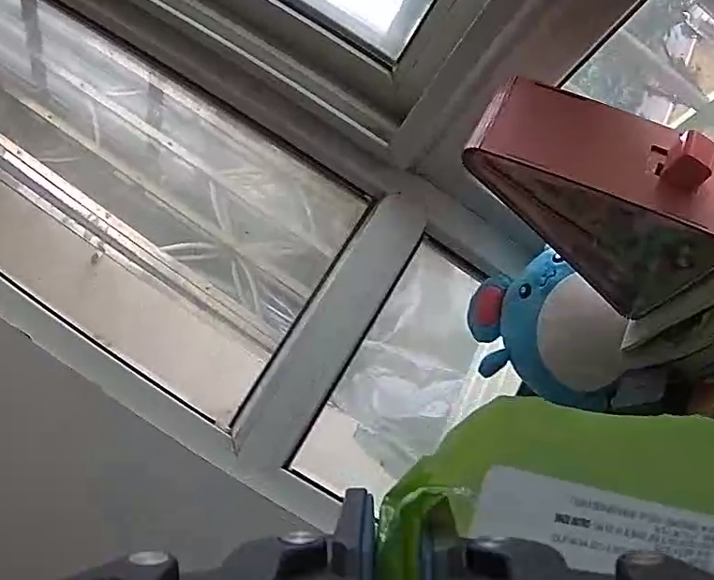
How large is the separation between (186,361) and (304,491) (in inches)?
8.44

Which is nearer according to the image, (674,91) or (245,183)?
(674,91)

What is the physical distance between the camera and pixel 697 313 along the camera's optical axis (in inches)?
21.91

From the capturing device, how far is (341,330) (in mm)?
867

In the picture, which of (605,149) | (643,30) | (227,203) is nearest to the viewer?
(605,149)

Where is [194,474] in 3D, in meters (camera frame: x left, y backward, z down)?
(0.183, -0.745, 0.203)

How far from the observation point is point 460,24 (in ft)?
2.28

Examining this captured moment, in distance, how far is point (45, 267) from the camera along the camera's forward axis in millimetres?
851

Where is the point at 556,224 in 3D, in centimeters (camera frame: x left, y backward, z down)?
(-18.4, -63.0, -6.3)

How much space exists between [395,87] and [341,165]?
13.3 cm

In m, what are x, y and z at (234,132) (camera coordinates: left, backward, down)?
(0.176, -0.975, -0.226)

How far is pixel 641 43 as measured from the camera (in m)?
0.69

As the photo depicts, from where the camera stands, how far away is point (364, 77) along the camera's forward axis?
35.64 inches

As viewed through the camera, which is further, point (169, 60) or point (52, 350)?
point (169, 60)

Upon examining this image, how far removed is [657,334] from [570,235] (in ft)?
0.41

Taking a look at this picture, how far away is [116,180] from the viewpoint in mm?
917

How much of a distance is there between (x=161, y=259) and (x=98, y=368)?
0.606 feet

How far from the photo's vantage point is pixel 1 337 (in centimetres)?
73.4

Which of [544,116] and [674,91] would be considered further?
[674,91]

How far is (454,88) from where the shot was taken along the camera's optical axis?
74.0 cm

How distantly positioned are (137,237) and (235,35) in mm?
307

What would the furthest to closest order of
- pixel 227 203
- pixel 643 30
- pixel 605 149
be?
pixel 227 203 > pixel 643 30 > pixel 605 149

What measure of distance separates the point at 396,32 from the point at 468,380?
46.8cm
